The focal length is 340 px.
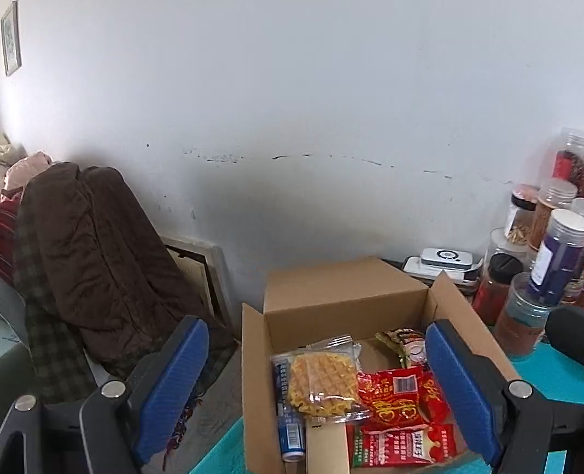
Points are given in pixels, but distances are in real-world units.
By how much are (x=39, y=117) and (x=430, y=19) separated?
161.4cm

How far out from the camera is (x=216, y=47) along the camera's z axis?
0.62m

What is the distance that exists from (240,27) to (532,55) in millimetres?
540

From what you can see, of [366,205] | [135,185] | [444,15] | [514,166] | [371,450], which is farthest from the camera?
[135,185]

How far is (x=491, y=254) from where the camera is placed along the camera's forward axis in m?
0.49

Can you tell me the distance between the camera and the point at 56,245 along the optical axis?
22.21 inches

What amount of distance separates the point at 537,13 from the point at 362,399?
60.7 cm

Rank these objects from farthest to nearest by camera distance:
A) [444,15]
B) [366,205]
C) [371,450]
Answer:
[366,205] > [444,15] > [371,450]

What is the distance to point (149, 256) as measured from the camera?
2.604 ft

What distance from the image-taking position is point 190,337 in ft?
0.32

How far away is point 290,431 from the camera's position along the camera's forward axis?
331 mm

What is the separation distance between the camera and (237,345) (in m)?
0.87

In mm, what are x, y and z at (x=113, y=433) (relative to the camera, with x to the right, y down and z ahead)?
(-40, 43, 57)

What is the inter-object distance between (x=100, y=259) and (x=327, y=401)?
58.0 cm

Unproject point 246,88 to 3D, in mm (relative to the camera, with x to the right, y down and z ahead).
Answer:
(-96, -304, 637)

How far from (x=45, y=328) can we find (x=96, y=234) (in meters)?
0.24

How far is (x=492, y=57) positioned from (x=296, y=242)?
56.4 centimetres

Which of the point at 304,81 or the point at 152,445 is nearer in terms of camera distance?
the point at 152,445

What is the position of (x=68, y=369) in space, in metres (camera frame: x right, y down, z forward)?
(-0.474, 0.279, 0.553)

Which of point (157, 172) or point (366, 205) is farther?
point (157, 172)

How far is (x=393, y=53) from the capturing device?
1.564 ft

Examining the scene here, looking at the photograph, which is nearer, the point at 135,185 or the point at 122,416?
the point at 122,416

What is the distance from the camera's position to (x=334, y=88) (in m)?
0.56
